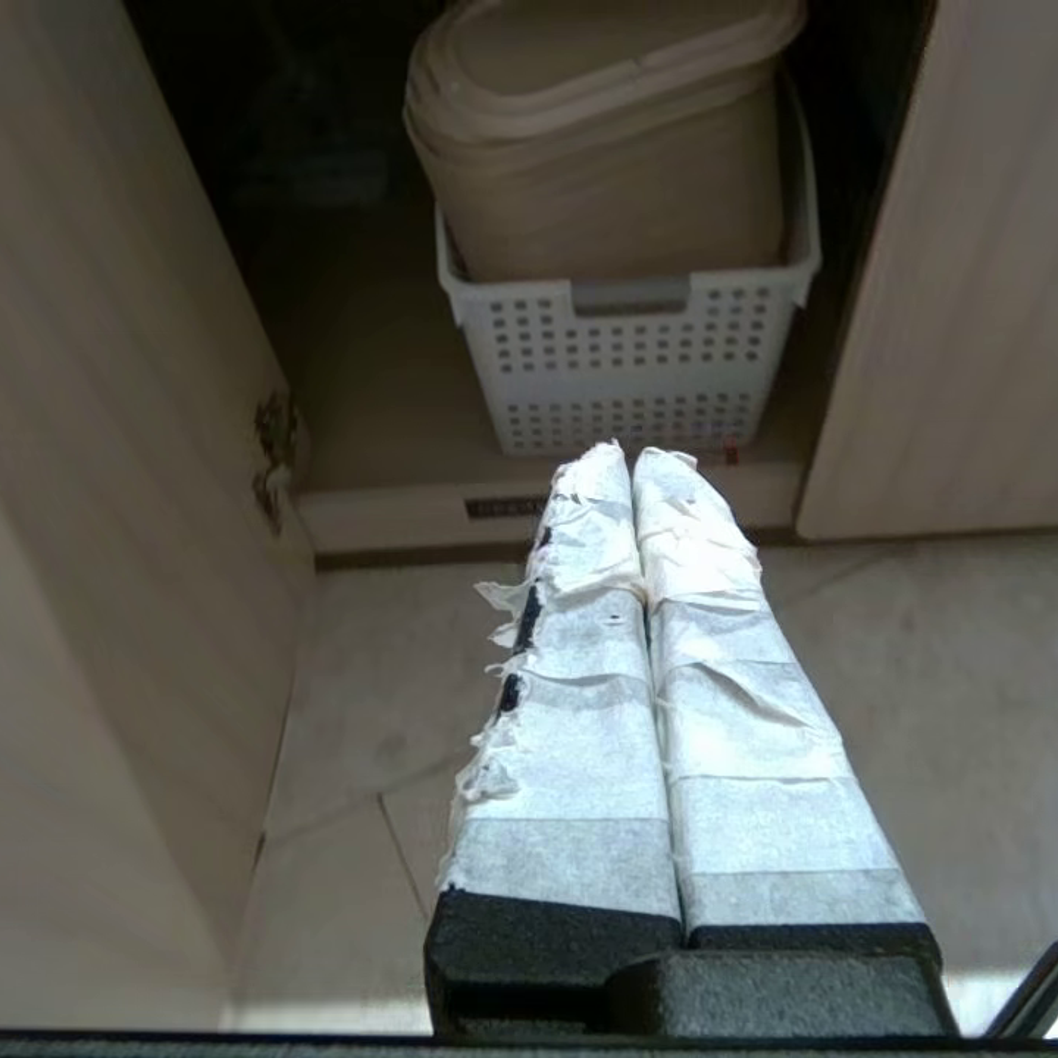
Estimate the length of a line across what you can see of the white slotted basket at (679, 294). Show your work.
True size: about 25.5 cm
Edge pixels: (474, 367), (820, 245)
Apparent size = sqrt((820 - 474)^2 + (367 - 245)^2) = 367 px
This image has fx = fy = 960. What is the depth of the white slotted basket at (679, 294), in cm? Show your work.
Depth = focal length * true size / apparent size = 960 * 25.5 / 367 = 66.7 cm
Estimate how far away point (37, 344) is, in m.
0.424
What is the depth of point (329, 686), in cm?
78.7
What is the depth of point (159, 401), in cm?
53.0
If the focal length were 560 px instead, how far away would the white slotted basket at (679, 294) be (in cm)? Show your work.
Depth = focal length * true size / apparent size = 560 * 25.5 / 367 = 38.9 cm
